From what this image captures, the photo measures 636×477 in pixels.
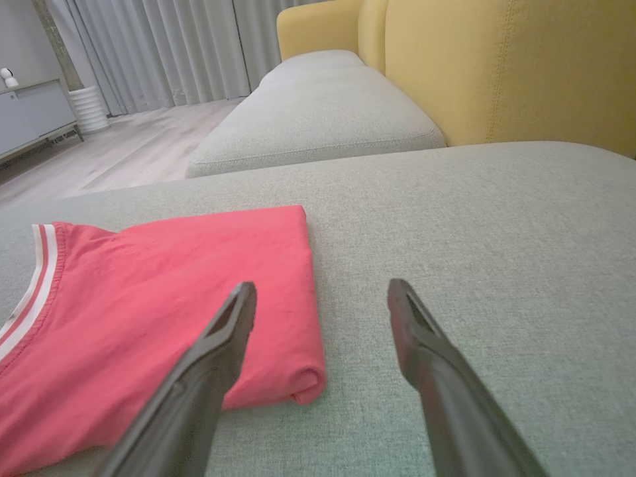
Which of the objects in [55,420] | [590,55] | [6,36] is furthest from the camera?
[6,36]

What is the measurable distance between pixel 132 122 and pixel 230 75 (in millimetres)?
1117

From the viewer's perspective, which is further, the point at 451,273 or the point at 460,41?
the point at 460,41

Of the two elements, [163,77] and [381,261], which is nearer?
[381,261]

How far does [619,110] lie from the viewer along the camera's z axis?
54.1 cm

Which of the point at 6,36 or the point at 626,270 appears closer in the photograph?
the point at 626,270

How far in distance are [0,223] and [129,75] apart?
12.914ft

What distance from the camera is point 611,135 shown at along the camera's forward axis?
564mm

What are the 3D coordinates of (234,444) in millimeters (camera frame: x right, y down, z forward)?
(-43, 105, 158)

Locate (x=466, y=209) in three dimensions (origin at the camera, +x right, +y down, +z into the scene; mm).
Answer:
(133, -26, 296)

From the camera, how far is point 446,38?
27.84 inches

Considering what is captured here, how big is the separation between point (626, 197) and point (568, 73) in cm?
32.9

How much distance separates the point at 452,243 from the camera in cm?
25.5

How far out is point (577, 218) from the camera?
0.883ft

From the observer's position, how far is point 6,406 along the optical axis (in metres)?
0.16

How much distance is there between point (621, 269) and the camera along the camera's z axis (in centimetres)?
21.6

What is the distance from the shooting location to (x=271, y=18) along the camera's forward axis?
3323mm

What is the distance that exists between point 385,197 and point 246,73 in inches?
148.65

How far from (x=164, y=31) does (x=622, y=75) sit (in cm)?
394.7

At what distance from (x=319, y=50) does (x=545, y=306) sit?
2749 mm

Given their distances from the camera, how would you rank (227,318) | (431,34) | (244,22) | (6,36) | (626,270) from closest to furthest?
(227,318) → (626,270) → (431,34) → (6,36) → (244,22)

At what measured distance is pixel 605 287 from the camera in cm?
20.5

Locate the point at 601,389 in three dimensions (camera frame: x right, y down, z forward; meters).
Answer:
(0.143, 0.076, 0.154)
